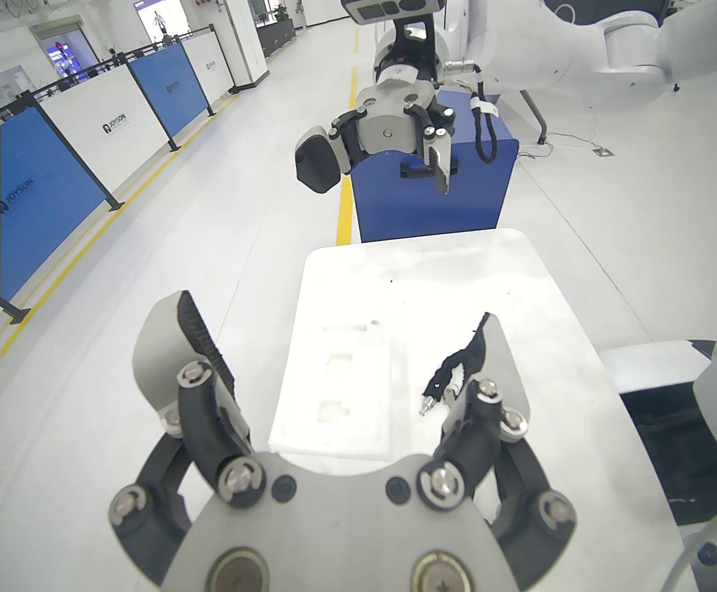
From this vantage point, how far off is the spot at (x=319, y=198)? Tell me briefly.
That's 2.12 m.
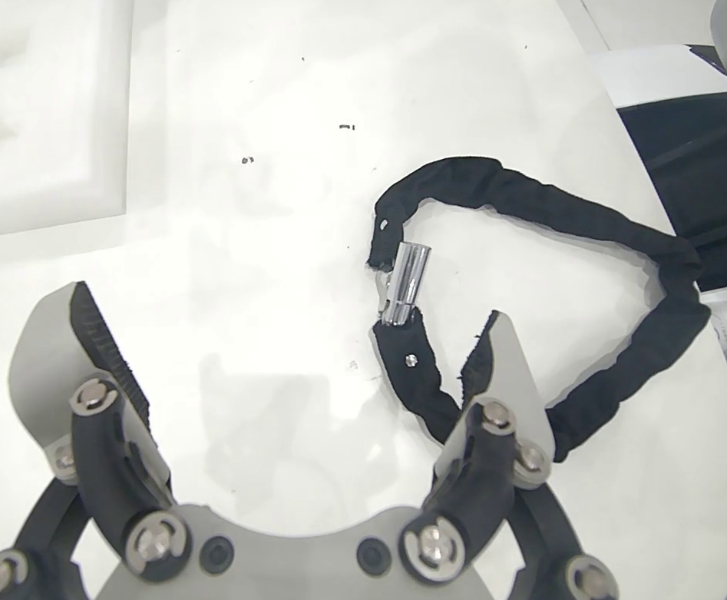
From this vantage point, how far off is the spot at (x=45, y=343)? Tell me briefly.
That's 0.08 m.
